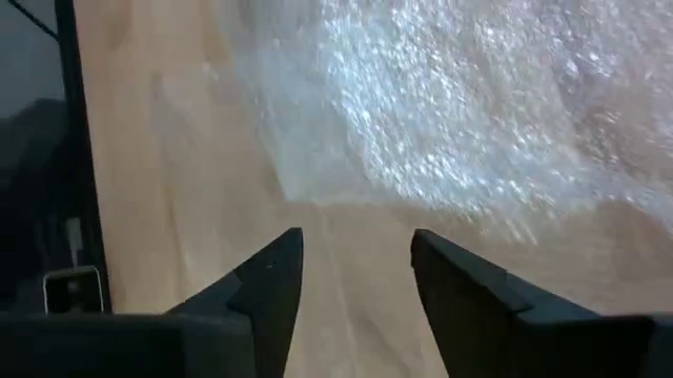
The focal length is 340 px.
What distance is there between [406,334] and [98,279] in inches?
9.92

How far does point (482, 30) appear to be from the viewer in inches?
9.68

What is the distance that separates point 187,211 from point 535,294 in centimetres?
26.4

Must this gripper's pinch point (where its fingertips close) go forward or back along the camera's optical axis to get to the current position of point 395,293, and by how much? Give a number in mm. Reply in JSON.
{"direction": "forward", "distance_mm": 134}

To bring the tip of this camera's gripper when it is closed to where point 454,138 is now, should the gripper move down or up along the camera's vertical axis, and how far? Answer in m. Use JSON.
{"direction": "up", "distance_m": 0.056}

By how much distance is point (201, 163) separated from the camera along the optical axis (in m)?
0.28

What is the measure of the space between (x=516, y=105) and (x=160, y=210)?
0.29m

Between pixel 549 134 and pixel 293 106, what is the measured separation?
0.18 metres

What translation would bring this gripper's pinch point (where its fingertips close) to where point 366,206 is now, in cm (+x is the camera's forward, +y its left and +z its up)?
(14.2, -1.3, 0.7)

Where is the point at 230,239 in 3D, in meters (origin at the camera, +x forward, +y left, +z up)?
(0.269, 0.081, -0.039)

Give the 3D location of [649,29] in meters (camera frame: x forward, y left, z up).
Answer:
(0.227, -0.211, 0.107)

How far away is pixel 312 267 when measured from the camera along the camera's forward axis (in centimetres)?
25.5

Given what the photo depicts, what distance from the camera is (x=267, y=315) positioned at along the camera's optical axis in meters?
0.07

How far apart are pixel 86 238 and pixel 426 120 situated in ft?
0.97

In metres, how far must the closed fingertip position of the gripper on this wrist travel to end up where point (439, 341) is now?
0.03

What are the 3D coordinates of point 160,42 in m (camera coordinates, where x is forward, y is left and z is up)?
(0.293, 0.150, 0.128)

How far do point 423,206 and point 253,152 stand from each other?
0.14 meters

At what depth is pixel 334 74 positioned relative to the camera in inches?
10.36

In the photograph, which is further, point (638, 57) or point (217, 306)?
point (638, 57)

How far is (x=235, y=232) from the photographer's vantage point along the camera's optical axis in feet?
0.88

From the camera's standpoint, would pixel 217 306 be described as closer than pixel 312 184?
Yes

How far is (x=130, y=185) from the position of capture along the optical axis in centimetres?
28.9

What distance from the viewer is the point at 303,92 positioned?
10.50 inches

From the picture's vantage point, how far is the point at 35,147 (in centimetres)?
29.6
